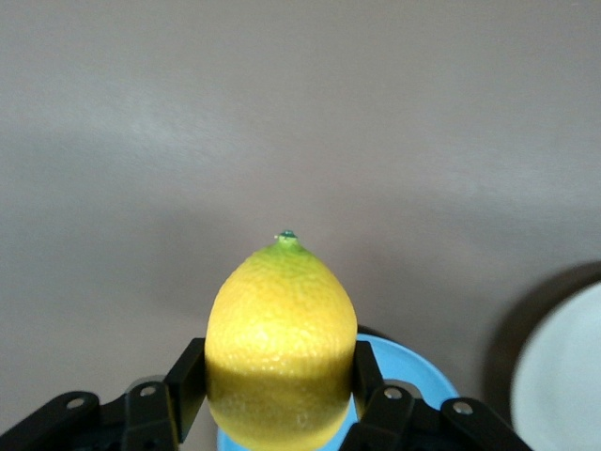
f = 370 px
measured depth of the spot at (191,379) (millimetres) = 136
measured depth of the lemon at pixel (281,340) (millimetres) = 120
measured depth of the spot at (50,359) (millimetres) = 318
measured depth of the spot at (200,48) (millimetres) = 271
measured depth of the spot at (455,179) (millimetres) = 278
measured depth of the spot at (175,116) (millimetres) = 280
